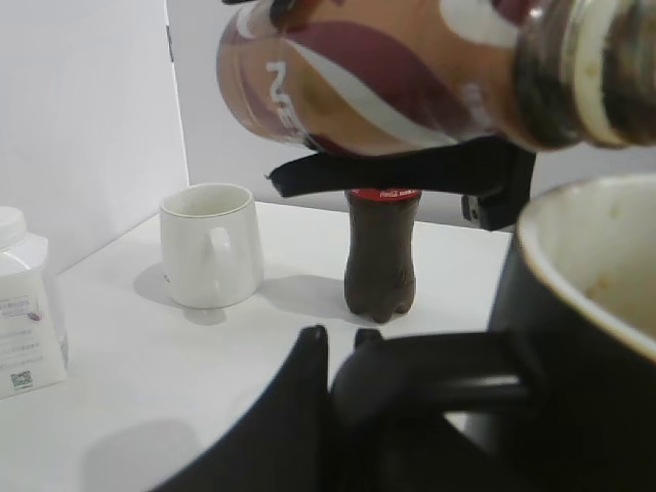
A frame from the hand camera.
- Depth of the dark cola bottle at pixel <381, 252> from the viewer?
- Roughly 16.2 inches.
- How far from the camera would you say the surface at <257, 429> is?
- 3.0 inches.
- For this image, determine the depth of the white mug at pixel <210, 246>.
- Depth: 16.7 inches.
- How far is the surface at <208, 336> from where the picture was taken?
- That's 16.3 inches.
